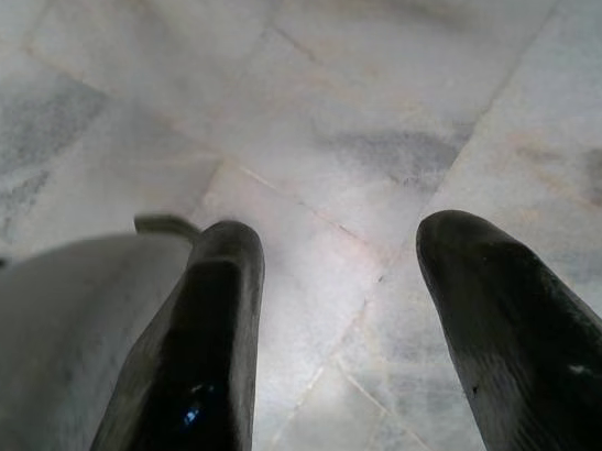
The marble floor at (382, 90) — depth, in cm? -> about 60.5 cm
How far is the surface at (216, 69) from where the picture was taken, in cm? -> about 59.7 cm
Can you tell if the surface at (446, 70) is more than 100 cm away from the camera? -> no
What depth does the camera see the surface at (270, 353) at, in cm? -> about 61.9 cm
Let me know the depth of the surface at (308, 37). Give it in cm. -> about 59.8 cm
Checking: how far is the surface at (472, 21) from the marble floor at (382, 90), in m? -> about 0.157 m
